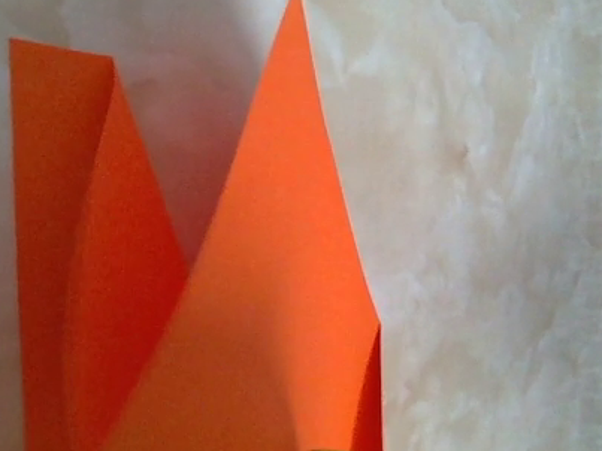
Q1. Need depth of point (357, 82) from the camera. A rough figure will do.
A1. About 16 centimeters.

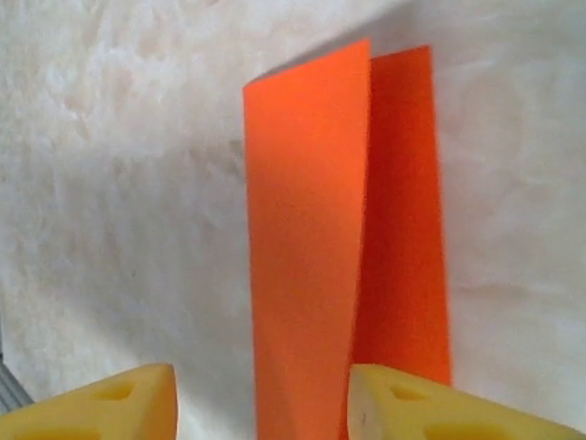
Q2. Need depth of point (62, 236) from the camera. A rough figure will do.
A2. About 45 centimeters.

